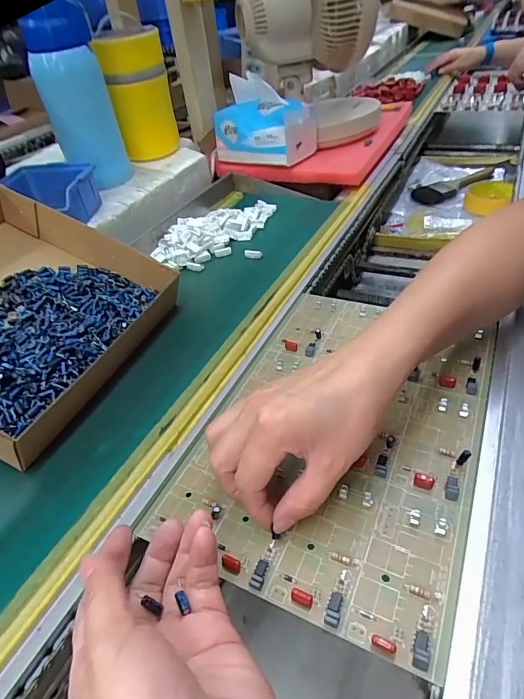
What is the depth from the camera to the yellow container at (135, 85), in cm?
61.1
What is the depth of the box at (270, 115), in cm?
66.9
